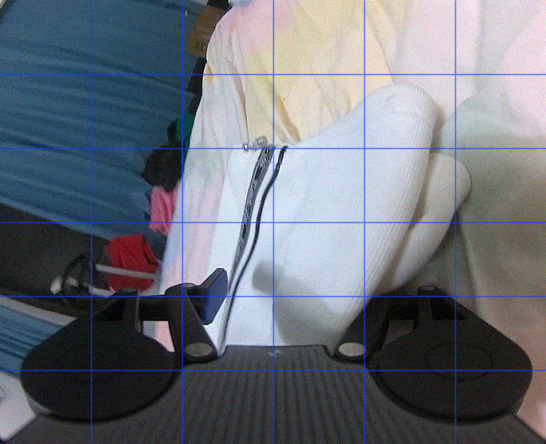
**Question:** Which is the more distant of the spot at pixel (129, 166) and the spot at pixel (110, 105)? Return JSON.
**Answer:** {"result": "spot at pixel (129, 166)"}

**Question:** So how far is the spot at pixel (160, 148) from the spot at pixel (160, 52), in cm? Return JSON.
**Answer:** {"result_cm": 60.0}

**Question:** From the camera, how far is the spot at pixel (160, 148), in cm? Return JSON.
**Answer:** {"result_cm": 117.8}

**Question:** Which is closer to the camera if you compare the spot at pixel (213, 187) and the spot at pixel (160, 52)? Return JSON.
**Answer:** {"result": "spot at pixel (213, 187)"}

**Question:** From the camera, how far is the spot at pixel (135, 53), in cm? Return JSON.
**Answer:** {"result_cm": 109.4}

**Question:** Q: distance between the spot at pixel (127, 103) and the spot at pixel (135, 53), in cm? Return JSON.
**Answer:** {"result_cm": 30.5}

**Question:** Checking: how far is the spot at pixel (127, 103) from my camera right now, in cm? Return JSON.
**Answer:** {"result_cm": 120.0}

